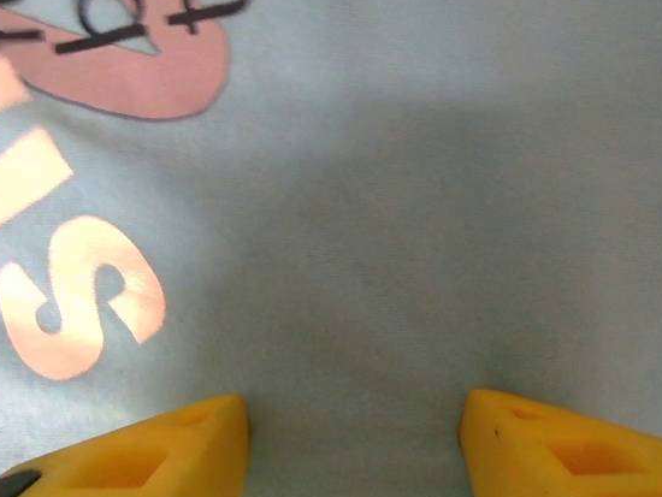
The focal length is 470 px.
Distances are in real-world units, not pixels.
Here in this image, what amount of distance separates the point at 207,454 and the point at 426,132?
0.218 ft

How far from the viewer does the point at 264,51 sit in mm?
90

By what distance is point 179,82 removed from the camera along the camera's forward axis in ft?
0.303

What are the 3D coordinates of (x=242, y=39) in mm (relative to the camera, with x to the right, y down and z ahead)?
(-17, -41, 90)

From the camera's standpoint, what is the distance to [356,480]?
0.096m

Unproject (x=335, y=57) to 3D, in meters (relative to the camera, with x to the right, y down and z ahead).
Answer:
(0.001, -0.037, 0.089)

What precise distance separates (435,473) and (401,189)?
0.189 feet

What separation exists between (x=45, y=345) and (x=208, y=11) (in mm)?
76

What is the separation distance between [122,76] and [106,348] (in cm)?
5.5

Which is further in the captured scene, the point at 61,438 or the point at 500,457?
the point at 61,438

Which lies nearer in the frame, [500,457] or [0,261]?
[500,457]

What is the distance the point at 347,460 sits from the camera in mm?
96

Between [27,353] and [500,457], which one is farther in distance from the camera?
[27,353]

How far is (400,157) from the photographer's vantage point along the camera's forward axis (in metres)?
0.090

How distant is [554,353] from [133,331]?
0.084 metres

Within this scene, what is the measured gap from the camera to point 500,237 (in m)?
0.089

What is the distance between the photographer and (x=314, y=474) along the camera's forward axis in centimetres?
9.6

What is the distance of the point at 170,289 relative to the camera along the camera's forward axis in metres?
0.096

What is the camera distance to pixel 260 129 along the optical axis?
92mm

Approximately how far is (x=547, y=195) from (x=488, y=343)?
0.031 m

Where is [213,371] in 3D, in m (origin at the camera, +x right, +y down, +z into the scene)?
(-0.024, 0.025, 0.097)
